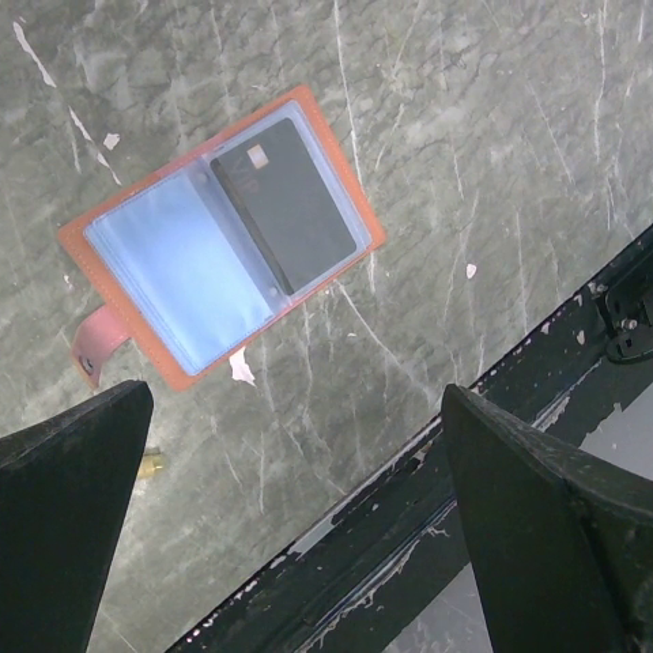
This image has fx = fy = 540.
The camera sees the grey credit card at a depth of 29.6 cm.
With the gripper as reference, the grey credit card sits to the left.
